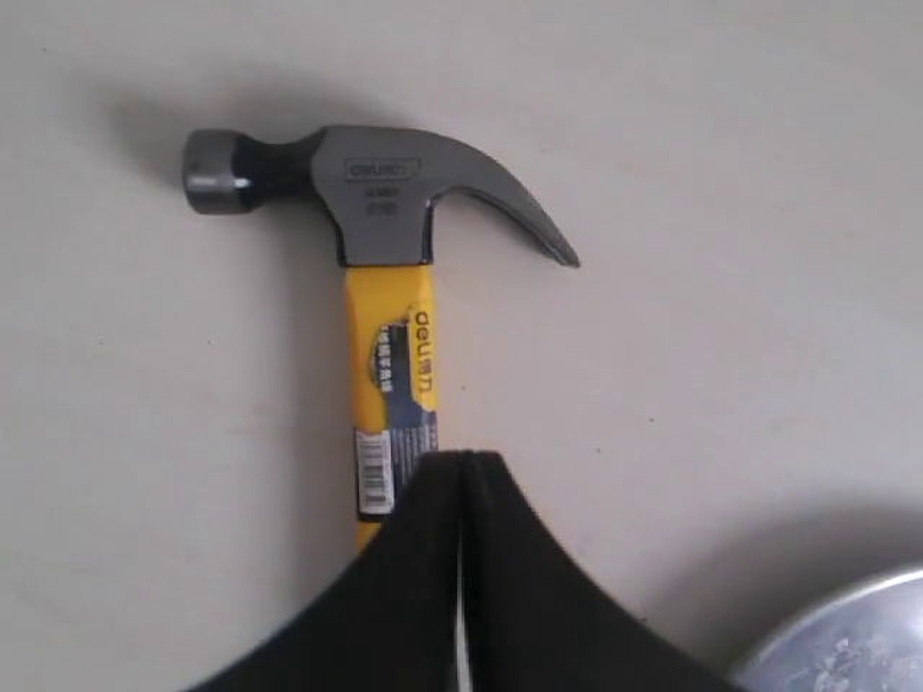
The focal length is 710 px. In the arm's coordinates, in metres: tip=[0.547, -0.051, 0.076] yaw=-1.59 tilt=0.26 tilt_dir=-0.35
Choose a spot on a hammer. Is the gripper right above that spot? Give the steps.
Hammer: pixel (378, 274)
Going straight down, the gripper lands at: (440, 394)
Offset right in the image: about -0.017 m
Offset up in the image: about 0.034 m
Image right, in the arm's axes = (cos(yaw), sin(yaw)) = (cos(-1.59), sin(-1.59)) = (-0.019, -1.000)
Image up, in the arm's axes = (-sin(yaw), cos(yaw)) = (1.000, -0.019)
Move = offset right * image right + offset up * image up = -0.017 * (-0.019, -1.000) + 0.034 * (1.000, -0.019) = (0.034, 0.016) m
Goal = tip + move = (0.547, -0.051) + (0.034, 0.016) = (0.581, -0.035) m
Length of the move = sqrt(0.034^2 + 0.016^2) = 0.038 m
Lined up (within 0.02 m)? 0.038 >= 0.02, so no
